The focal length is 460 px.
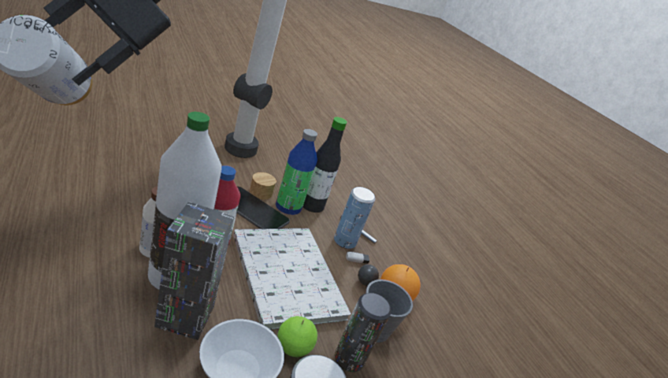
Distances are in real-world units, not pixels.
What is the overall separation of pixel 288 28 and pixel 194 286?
1996mm

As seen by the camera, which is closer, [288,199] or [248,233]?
[248,233]

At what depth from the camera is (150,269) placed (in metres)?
0.775

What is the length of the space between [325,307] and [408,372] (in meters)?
0.178

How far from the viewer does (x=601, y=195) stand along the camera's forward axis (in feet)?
5.669

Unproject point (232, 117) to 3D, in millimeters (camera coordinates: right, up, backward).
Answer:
(-302, 212, -1377)

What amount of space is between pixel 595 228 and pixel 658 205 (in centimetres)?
56.7

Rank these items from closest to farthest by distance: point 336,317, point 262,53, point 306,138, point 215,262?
point 215,262 → point 336,317 → point 306,138 → point 262,53

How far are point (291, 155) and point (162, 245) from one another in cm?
36.0

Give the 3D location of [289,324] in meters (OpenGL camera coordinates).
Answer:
(-0.070, -0.212, -0.726)

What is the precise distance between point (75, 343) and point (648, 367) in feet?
3.592

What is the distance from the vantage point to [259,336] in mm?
724

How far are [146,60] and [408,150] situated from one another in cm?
92.6

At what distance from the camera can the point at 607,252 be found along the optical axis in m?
1.362

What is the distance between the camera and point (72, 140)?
1.050m

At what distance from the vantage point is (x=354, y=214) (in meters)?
0.962

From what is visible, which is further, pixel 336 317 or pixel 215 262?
pixel 336 317

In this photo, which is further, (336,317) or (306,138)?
(306,138)

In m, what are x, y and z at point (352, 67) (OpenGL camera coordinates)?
(0.087, 0.569, -2.163)

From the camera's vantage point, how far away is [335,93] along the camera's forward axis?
1.808 m

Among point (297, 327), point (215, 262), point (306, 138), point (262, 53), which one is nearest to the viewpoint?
point (215, 262)

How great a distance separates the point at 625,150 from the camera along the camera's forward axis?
235.8cm

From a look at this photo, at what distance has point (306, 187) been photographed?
1.031m
